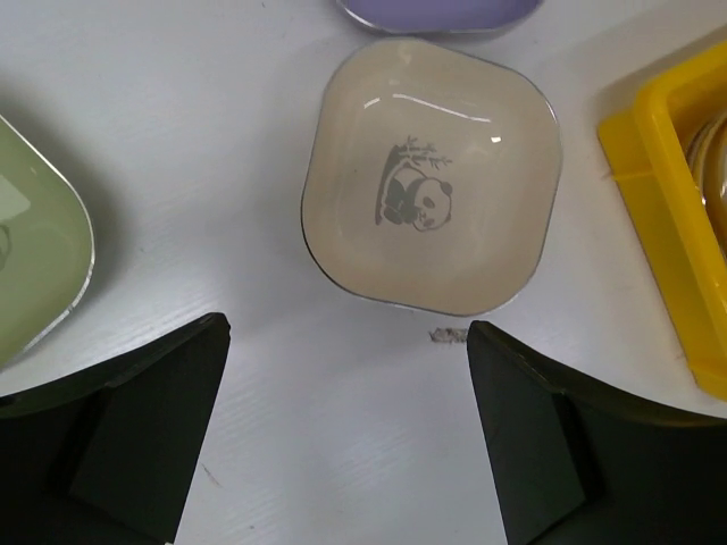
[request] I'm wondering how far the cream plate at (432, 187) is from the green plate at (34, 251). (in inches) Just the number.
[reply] 9.0
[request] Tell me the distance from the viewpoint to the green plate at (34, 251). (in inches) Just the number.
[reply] 9.4
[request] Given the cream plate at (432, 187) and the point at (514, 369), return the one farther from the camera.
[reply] cream plate at (432, 187)
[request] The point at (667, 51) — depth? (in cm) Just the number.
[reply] 30.4
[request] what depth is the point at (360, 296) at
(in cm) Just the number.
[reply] 26.9
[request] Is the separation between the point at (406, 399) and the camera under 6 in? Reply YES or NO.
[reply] NO
